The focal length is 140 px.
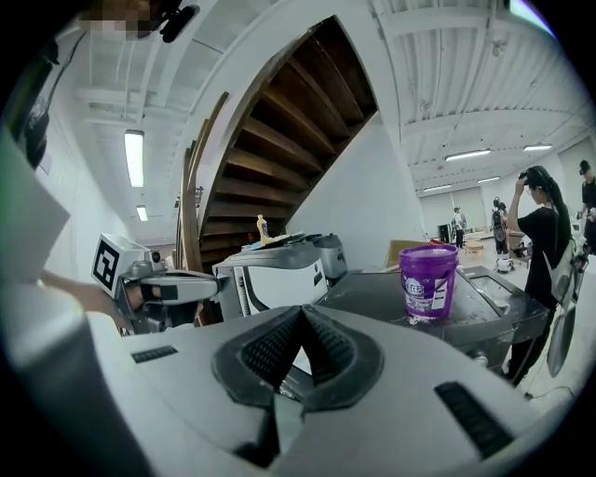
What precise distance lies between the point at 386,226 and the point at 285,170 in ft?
4.299

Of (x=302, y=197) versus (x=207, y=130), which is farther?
(x=302, y=197)

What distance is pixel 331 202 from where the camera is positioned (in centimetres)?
176.7

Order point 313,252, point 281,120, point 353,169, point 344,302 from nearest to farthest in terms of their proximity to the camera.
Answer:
point 344,302 < point 313,252 < point 281,120 < point 353,169

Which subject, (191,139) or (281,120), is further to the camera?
(191,139)

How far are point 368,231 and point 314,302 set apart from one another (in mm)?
1179

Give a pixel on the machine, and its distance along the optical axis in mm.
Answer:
(368,295), 496 mm

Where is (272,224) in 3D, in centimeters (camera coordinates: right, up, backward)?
(-46.7, 18.5, -212.7)

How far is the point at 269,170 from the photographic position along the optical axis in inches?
51.05

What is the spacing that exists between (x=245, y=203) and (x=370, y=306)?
1.566 meters

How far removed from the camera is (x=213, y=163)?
38.32 inches

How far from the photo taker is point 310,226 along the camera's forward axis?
1954 mm

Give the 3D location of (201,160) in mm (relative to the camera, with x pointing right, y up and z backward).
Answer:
(-1051, 784, -1179)

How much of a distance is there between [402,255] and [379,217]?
1340 millimetres

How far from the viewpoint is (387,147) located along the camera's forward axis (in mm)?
1373

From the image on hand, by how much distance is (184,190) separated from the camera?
4.054 ft

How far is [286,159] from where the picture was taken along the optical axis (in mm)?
1362

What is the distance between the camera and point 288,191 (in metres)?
1.828
